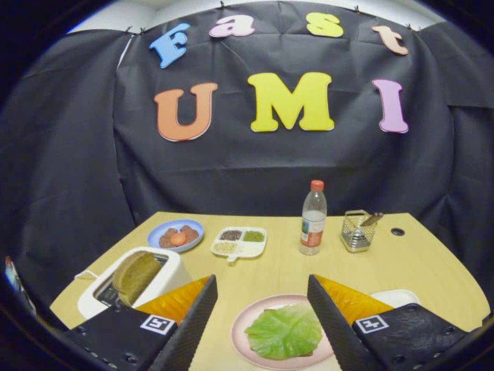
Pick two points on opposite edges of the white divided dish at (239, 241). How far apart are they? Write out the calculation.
True span: about 16.6 cm
Opposite edges: (211, 244), (265, 244)
Apparent span = 265 - 211 = 54 px
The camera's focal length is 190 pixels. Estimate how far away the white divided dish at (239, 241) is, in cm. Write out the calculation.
Depth = focal length * true span / apparent span = 190 * 16.6 / 54 = 58.4 cm
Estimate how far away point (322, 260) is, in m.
0.487
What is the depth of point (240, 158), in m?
0.817
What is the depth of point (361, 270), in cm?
42.5
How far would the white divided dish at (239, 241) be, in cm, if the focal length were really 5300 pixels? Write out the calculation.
Depth = focal length * true span / apparent span = 5300 * 16.6 / 54 = 1629.3 cm
